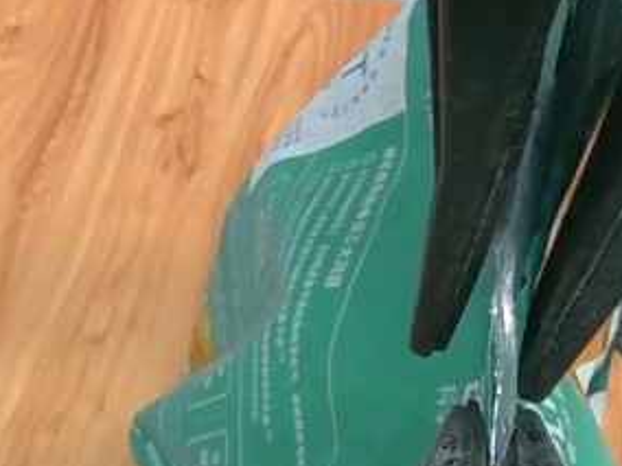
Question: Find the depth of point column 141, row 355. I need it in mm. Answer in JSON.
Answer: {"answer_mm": 532}

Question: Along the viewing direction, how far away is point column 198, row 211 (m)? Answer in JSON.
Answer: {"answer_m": 0.588}

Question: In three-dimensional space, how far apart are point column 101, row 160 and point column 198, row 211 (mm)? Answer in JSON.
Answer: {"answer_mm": 69}

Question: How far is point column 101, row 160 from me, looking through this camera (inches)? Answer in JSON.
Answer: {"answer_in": 24.0}

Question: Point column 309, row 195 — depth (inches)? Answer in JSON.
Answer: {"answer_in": 9.7}

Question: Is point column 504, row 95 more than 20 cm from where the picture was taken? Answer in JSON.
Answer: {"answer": false}

